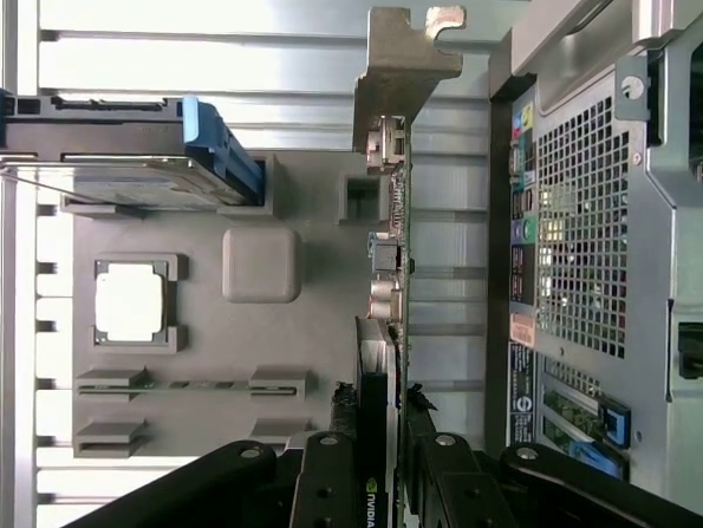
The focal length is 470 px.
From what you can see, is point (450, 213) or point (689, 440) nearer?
point (689, 440)

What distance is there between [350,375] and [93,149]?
213mm

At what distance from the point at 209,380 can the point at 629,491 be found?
0.912 ft

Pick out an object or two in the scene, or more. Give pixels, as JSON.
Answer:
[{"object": "gpu", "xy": [389, 281]}]

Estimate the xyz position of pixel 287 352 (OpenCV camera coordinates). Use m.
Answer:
(-0.044, 0.061, 0.320)

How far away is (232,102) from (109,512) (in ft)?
0.956

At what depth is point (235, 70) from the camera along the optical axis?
32.2cm

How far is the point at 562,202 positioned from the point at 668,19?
95 millimetres

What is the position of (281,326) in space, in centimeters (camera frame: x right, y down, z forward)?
(-4.7, 4.3, 31.9)

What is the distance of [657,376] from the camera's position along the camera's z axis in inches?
6.48

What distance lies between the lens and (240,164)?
22.9cm

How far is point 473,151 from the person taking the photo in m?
0.326

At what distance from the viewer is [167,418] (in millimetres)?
316

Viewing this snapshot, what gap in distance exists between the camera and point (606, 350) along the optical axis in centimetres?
20.0

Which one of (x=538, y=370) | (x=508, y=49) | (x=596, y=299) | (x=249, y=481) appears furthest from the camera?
(x=538, y=370)

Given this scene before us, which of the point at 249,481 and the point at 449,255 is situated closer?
the point at 249,481

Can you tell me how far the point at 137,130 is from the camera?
0.167 meters

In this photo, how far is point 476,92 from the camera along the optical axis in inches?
12.79
